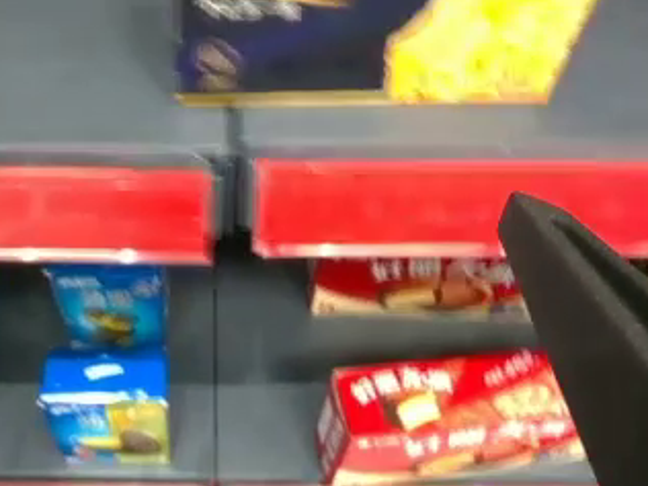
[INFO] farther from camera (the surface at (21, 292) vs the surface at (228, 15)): surface at (21, 292)
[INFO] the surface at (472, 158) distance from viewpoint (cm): 30.5
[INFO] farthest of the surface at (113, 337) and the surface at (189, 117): surface at (113, 337)
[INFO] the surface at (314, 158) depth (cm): 29.5
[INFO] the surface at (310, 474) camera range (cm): 62.6
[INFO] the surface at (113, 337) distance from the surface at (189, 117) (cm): 37.6
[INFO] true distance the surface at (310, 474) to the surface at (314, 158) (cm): 41.3
